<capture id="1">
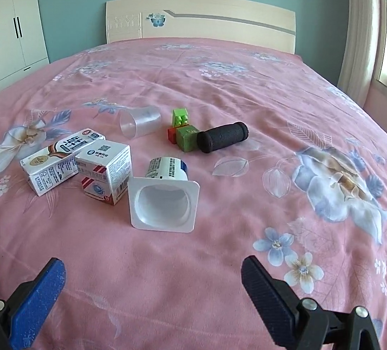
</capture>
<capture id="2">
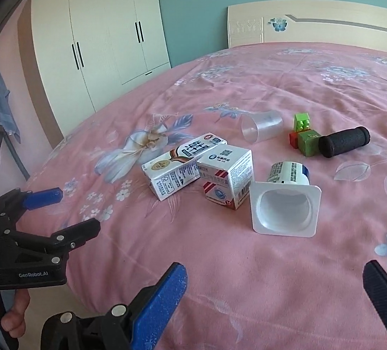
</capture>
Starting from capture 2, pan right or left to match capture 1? Right
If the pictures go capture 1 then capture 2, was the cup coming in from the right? No
